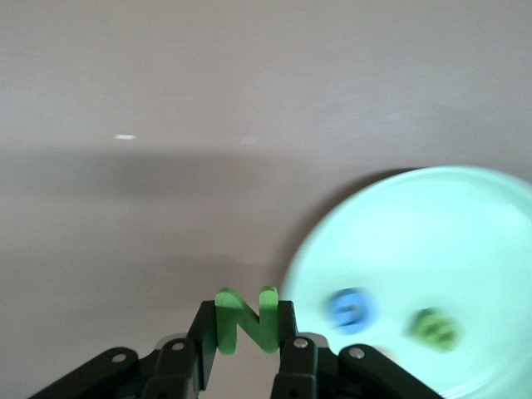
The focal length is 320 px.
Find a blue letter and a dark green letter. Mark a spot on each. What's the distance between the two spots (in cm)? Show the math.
Blue letter: pixel (351, 307), depth ≈ 22.5 cm
Dark green letter: pixel (435, 328), depth ≈ 22.7 cm
Offset across the image ≈ 6.3 cm
Depth offset = 22.7 − 22.5 = 0.2 cm
Total distance = √(offset across the image² + depth offset²) = √(6.3² + 0.2²) = 6.3 cm
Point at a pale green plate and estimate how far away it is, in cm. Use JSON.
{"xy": [433, 241], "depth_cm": 22.1}
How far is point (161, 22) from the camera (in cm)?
19.9
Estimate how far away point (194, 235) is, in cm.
22.2
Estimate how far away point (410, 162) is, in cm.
21.5
